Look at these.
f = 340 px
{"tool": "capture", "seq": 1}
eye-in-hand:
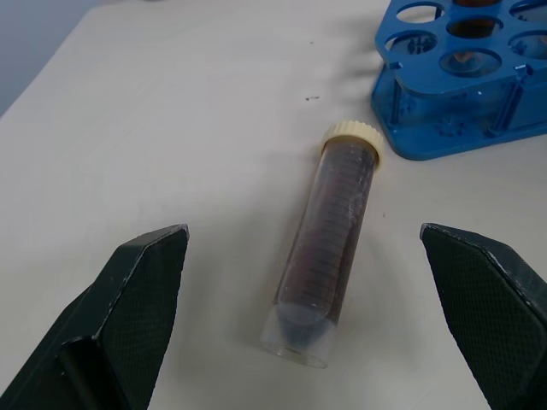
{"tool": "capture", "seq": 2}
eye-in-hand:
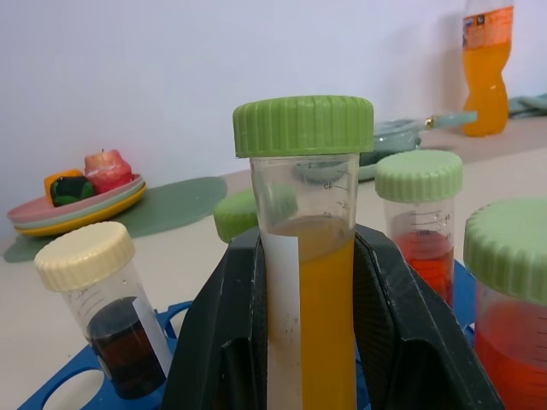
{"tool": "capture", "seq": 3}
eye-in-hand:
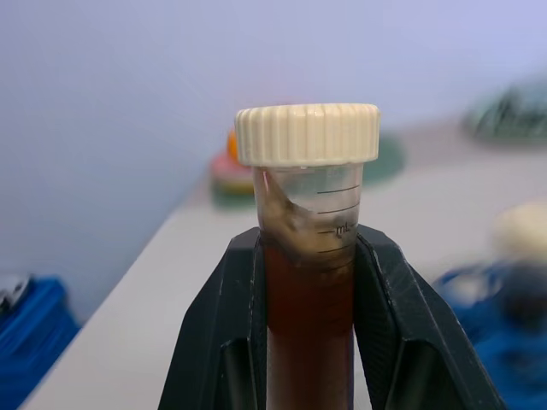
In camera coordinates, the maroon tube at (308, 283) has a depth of 76 mm.
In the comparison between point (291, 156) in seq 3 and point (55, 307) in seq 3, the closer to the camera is point (291, 156) in seq 3.
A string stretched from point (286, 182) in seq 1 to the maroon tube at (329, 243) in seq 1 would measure 65 mm.
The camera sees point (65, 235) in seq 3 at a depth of 856 mm.
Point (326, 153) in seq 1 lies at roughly 172 mm from the camera.
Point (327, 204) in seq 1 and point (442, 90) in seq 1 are 79 mm apart.
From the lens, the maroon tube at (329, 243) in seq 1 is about 138 mm away.
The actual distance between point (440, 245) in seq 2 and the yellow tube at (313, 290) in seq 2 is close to 87 mm.
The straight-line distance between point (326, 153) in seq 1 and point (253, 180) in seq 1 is 48 mm.
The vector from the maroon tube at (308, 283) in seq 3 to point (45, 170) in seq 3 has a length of 900 mm.
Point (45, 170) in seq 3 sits 787 mm from the camera.
